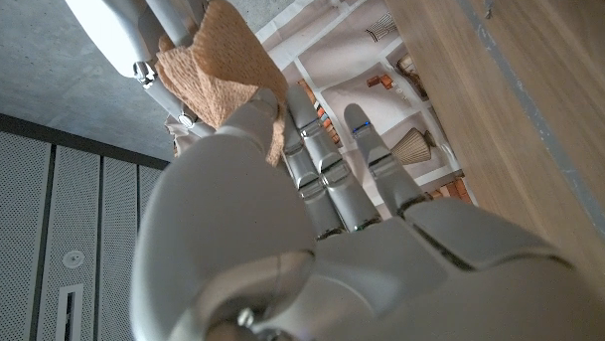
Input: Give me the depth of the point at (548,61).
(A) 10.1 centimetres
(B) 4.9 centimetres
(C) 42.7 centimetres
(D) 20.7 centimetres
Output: (D)
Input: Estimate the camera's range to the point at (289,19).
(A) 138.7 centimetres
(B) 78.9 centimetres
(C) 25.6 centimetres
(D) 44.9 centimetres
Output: (B)
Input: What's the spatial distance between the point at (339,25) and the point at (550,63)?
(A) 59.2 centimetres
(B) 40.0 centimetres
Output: (A)
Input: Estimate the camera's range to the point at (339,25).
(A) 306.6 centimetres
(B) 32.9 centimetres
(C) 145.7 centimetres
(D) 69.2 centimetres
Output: (D)
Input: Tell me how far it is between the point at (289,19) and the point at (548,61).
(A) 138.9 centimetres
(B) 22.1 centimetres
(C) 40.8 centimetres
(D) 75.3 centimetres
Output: (D)
